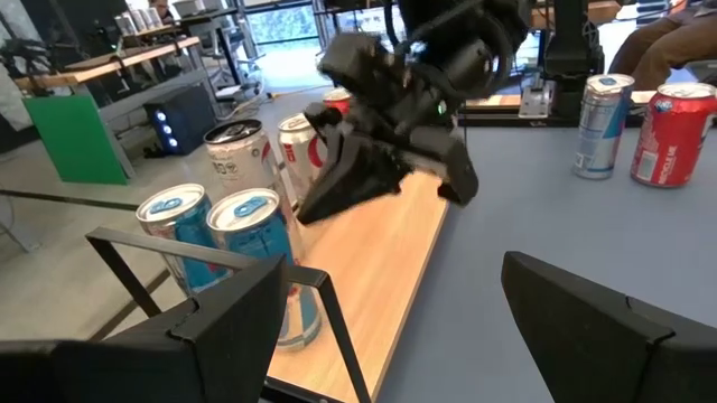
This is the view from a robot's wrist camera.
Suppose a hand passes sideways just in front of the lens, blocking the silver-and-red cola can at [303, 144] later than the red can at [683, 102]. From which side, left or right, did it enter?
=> right
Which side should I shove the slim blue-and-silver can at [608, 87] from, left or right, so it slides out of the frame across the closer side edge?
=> left
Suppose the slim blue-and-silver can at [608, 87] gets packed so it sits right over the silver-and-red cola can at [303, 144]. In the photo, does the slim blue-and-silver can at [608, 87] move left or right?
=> left
